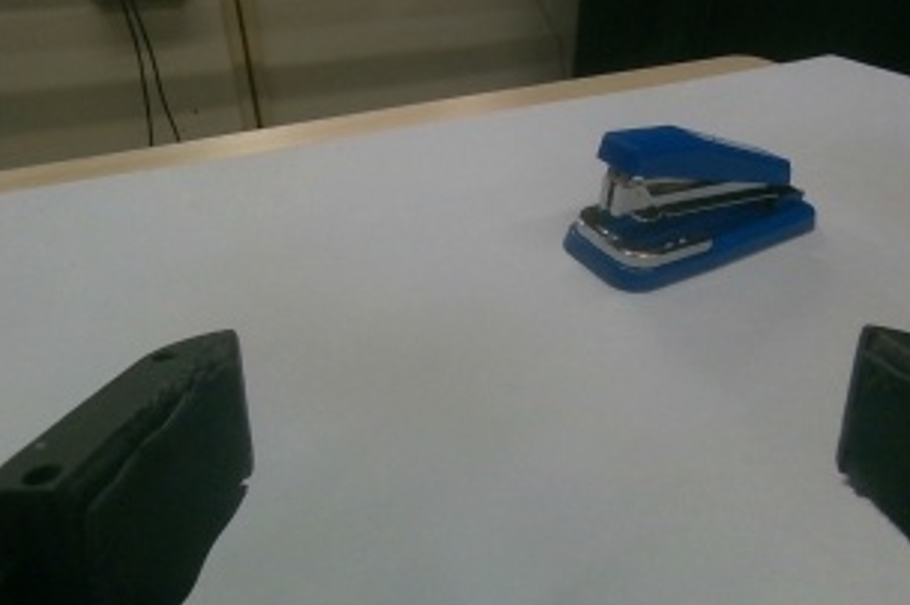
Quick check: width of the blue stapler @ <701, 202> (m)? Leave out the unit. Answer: 0.070
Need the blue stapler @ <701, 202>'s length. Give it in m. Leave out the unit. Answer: 0.111
